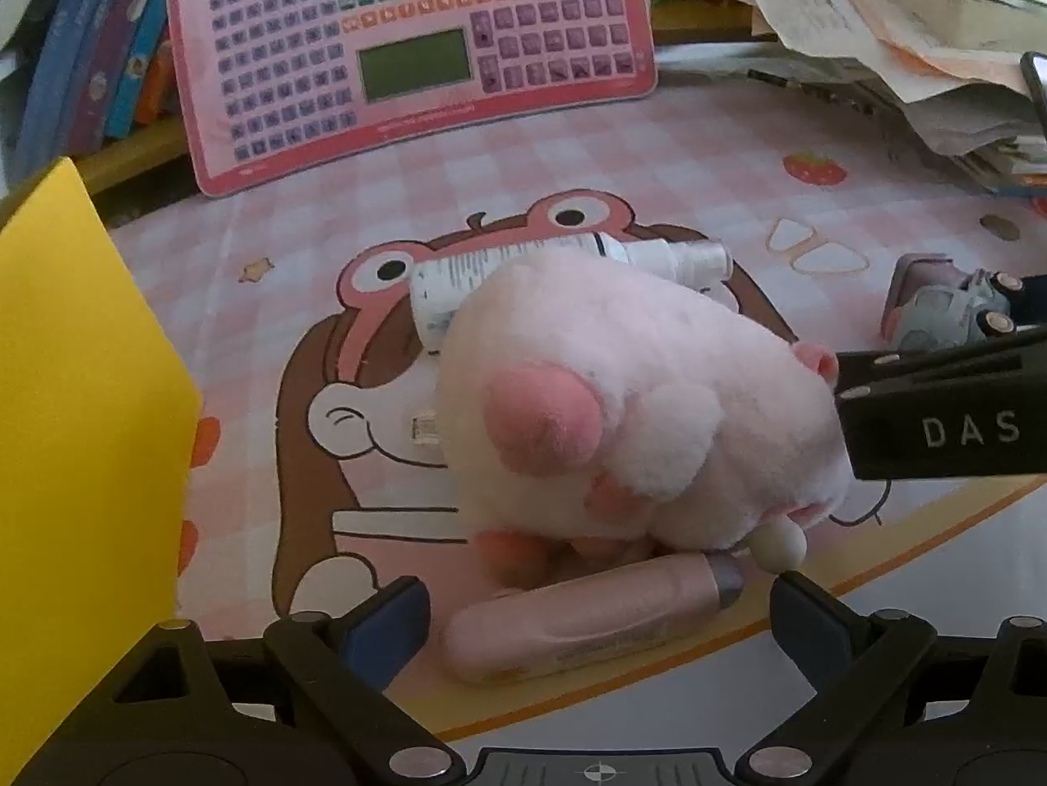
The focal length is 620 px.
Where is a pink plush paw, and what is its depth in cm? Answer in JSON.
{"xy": [543, 418], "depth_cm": 10.8}
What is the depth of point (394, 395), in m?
0.209
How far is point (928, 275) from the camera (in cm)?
19.4
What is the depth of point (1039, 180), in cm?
28.6
